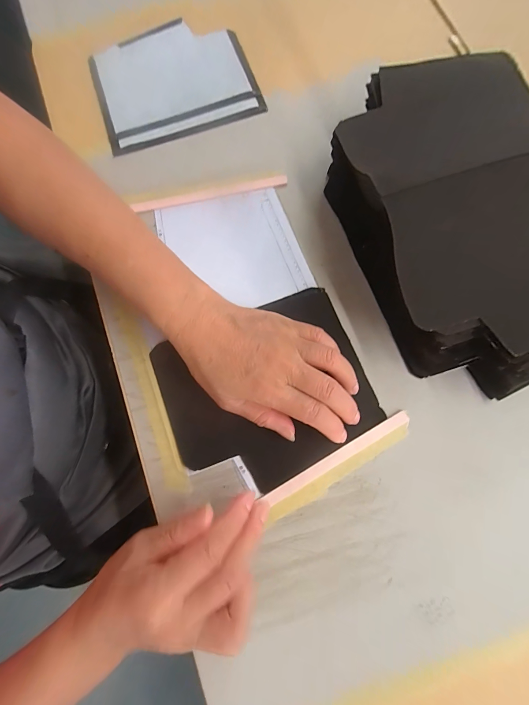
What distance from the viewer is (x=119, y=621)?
7.64 inches

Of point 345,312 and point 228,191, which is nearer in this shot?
point 345,312

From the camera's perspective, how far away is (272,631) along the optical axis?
231mm

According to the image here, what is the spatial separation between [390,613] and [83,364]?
360 mm

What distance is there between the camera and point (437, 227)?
0.829ft

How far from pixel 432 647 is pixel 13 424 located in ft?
1.15

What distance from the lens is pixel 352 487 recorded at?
0.26 meters

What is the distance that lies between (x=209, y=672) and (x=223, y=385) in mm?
203

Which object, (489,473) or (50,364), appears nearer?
(489,473)

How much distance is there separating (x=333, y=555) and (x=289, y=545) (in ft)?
0.12

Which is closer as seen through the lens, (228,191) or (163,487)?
(163,487)

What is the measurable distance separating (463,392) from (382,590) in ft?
0.57

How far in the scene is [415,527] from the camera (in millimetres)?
252

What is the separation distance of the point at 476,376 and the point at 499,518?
0.12 metres

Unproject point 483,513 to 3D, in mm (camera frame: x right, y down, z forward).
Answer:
(181, 133, 257)

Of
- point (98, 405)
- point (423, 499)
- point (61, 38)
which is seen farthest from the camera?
point (61, 38)

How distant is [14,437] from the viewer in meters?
0.22

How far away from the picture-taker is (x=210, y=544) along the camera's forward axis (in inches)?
8.05

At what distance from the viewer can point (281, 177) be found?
32.3 cm

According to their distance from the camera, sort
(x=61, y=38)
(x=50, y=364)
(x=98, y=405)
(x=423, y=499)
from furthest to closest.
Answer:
1. (x=61, y=38)
2. (x=98, y=405)
3. (x=50, y=364)
4. (x=423, y=499)

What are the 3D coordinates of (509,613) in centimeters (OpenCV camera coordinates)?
(18.9, 20.2, 23.9)

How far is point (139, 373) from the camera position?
0.28m

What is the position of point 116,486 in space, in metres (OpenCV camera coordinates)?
(-0.173, 0.156, 0.364)
